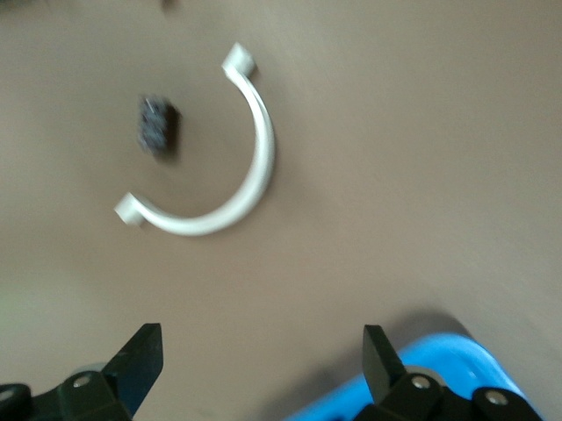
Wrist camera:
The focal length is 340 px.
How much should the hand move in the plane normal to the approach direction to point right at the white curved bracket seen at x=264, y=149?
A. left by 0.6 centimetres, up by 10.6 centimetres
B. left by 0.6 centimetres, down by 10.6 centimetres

A

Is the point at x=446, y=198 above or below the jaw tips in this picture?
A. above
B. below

A

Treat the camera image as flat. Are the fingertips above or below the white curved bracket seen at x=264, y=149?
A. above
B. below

B

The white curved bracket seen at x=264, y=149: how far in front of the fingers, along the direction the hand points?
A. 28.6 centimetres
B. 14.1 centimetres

B

